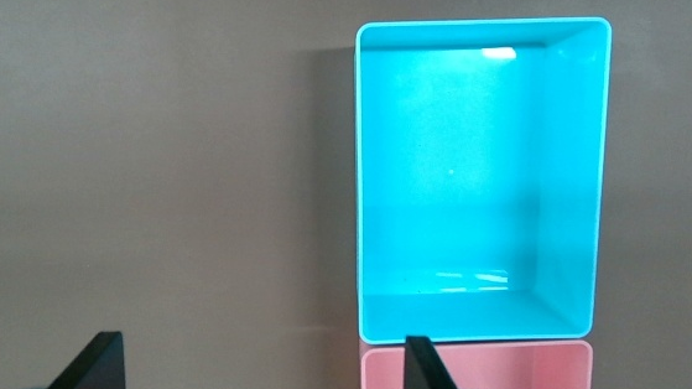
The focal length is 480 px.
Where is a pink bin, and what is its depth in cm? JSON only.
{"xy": [542, 379], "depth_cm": 57.1}
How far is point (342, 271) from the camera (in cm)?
57.8
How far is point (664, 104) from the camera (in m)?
0.550
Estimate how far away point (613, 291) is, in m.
0.580
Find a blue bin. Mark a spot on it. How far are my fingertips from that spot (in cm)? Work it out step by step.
Where the fingertips would meet: at (268, 346), depth ≈ 16.4 cm
Blue bin: at (479, 138), depth ≈ 55.7 cm
Forward = object depth − fingertip depth = 55.7 − 16.4 = 39.3 cm
Right of the fingertips ≈ 22.0 cm
Down from the fingertips ≈ -9.9 cm
Straight-line distance = √(forward² + right² + down²) = √(39.3² + 22.0² + (-9.9)²) = 46.1 cm
